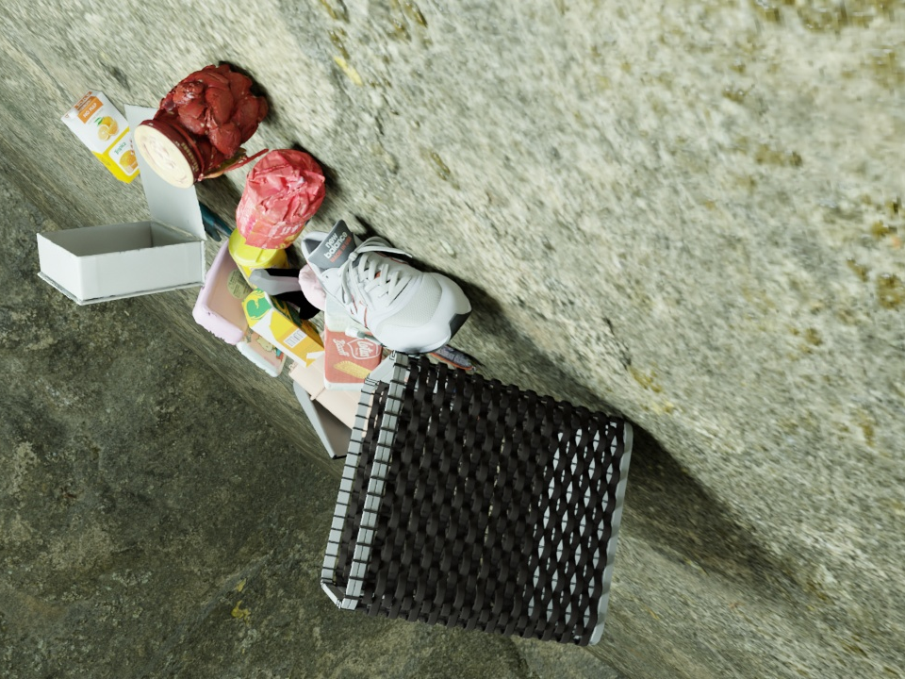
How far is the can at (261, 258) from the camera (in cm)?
116.2
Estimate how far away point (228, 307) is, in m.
1.203
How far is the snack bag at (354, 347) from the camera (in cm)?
111.3
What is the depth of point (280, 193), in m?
0.857
